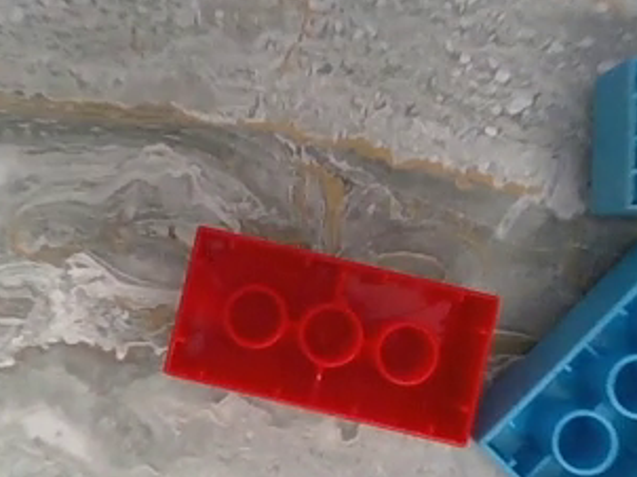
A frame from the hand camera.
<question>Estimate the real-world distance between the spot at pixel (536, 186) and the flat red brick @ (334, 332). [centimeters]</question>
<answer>6.2</answer>
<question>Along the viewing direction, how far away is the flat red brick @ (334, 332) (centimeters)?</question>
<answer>17.6</answer>
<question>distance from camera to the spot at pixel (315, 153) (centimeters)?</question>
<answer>19.6</answer>
